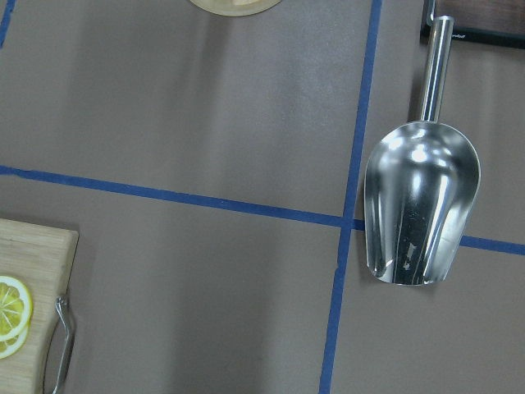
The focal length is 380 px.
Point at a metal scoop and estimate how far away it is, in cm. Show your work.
Position in the image: (421, 204)
Edge pixels: (383, 137), (480, 171)
Apparent size = sqrt((480 - 383)**2 + (171 - 137)**2) = 103 px
Actual size ~ 8.7 cm
Depth = focal length * actual size / apparent size = 380 * 8.7 / 103 = 32.1 cm
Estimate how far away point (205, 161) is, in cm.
38.3
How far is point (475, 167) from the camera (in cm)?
32.6
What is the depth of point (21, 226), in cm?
36.9
